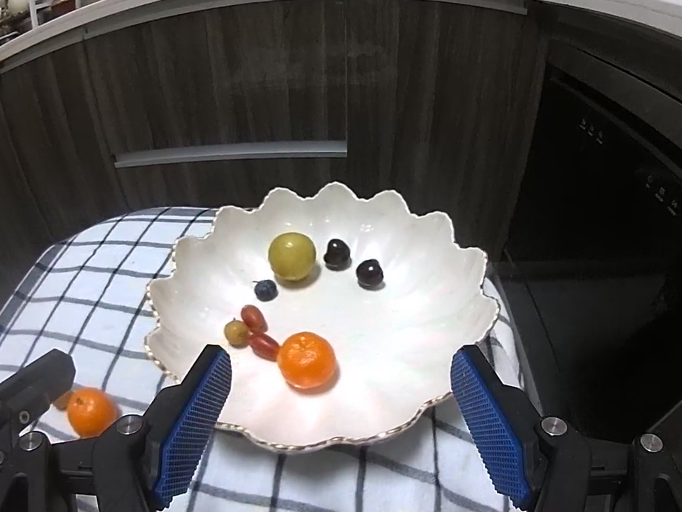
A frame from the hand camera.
Can you tell me which is farther away, the white scalloped bowl or the black oven door?
the black oven door

So which is further, the checked cloth or the blueberry?
the blueberry

Which of these is closer to the viewer: the mandarin or the green fruit?
the mandarin

Ignore everything else; how wide is the green fruit?
0.047 m

